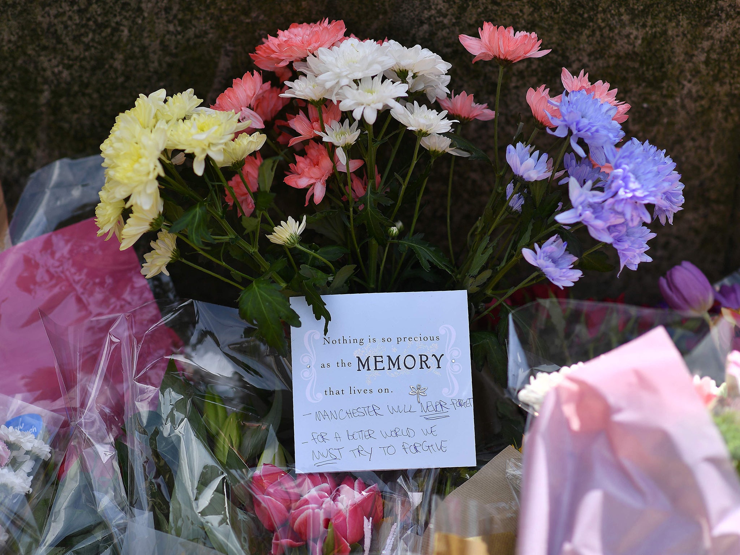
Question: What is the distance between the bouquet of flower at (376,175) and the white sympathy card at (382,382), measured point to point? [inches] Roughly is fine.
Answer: around 6 inches

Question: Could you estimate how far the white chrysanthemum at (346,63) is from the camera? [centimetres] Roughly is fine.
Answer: around 49 centimetres

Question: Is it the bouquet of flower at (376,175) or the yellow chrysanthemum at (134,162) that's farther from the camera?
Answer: the bouquet of flower

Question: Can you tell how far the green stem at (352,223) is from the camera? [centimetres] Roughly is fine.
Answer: around 54 centimetres

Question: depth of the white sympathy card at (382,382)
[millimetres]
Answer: around 546 millimetres

